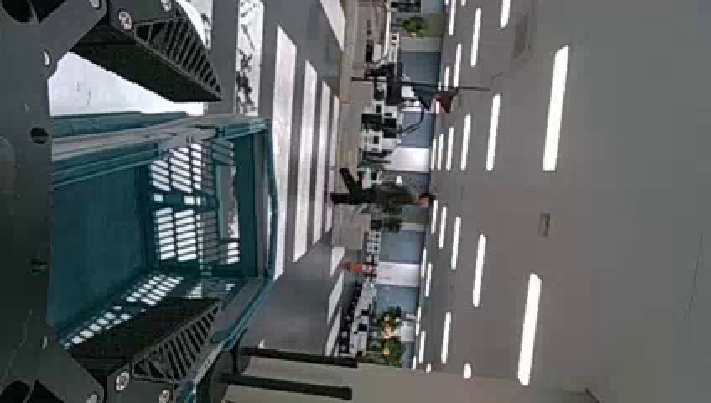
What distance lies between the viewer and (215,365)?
7.439ft

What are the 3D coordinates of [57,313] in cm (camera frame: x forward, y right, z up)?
(32.7, -27.0, -10.3)

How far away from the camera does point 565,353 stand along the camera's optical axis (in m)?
3.193

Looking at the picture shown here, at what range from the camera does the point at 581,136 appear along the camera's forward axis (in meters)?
3.290

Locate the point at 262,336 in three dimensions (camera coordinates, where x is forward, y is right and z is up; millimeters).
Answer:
(3218, -828, -1215)

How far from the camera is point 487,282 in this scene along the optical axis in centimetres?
580.0

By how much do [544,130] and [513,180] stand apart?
3.316ft

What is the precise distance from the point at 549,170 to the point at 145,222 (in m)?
4.147

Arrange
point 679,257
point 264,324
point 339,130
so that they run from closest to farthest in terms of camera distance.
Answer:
point 679,257
point 264,324
point 339,130

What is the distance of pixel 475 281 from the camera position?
6.571m

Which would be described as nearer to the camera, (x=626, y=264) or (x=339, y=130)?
(x=626, y=264)

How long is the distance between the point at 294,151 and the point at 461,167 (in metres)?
5.806

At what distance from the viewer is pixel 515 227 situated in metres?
4.765

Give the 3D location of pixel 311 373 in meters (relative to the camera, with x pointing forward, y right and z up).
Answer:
(2.822, -0.348, -1.354)

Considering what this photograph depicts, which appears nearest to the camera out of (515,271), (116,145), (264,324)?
(116,145)

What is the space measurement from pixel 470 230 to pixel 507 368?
3181 mm

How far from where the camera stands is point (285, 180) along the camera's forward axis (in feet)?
11.611

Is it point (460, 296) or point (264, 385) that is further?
point (460, 296)

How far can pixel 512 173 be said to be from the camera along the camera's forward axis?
16.726 ft

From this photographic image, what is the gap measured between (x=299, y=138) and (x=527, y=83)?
312.1 centimetres

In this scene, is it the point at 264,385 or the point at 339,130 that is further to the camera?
the point at 339,130

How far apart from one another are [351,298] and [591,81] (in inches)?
367.24

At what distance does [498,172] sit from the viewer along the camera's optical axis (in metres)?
5.702
